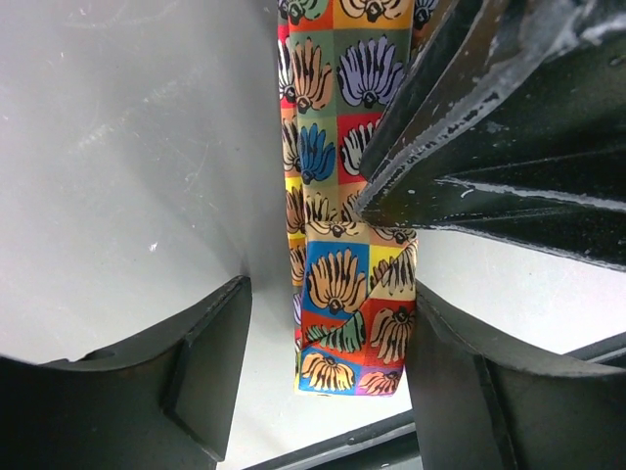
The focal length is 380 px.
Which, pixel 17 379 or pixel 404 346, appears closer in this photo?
pixel 17 379

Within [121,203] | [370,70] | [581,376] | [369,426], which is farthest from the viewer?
[369,426]

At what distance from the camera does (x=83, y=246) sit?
139 millimetres

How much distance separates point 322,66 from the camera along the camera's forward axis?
0.336ft

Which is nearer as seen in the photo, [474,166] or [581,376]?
[581,376]

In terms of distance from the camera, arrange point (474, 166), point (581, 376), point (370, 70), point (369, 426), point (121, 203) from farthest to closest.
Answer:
point (369, 426), point (121, 203), point (370, 70), point (474, 166), point (581, 376)

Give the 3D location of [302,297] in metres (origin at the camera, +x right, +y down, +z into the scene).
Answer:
(-0.005, 0.019, 0.117)

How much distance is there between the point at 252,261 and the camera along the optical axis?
5.73 inches

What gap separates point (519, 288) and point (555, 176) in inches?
4.10

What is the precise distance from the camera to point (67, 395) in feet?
0.16

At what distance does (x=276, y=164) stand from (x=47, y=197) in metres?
0.08

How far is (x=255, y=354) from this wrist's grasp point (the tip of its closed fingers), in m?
0.05

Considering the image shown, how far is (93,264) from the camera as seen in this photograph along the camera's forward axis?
143mm

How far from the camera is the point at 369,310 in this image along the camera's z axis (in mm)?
112

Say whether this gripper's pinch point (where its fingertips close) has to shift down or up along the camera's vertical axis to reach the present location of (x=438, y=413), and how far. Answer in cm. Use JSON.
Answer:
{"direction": "down", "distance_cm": 2.5}

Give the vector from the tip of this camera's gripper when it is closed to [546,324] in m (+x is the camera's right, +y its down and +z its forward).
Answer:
(0.101, 0.021, 0.020)

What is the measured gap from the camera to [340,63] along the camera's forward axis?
0.335ft

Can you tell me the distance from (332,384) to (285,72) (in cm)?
9.8

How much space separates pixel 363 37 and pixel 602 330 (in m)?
0.17

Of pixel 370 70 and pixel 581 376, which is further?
pixel 370 70

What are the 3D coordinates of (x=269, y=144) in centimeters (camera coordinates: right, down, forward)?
(-1.6, -2.9, 12.2)

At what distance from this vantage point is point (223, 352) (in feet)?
0.37

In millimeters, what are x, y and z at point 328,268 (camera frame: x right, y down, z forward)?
(3, 10, 113)

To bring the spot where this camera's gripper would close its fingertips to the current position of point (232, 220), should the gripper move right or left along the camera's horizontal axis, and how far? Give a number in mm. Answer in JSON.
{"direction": "left", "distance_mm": 31}

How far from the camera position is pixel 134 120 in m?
0.12

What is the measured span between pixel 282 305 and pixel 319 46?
0.10 m

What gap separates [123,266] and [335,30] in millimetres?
112
